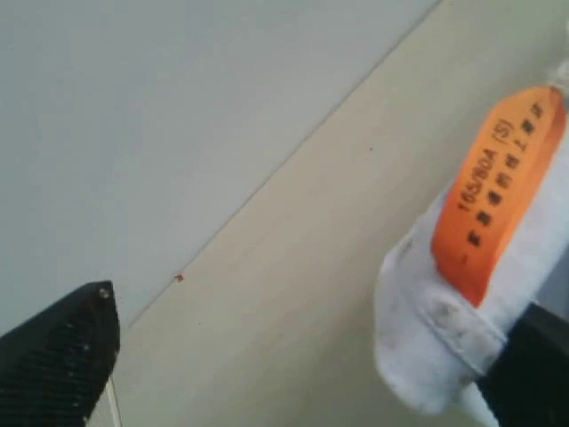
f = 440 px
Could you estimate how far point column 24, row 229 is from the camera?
32 cm
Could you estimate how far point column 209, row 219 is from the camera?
37 cm
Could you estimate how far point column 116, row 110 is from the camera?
28 cm
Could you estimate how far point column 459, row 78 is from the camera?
26 cm
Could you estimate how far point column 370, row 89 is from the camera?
30 cm
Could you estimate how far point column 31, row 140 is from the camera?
28 cm
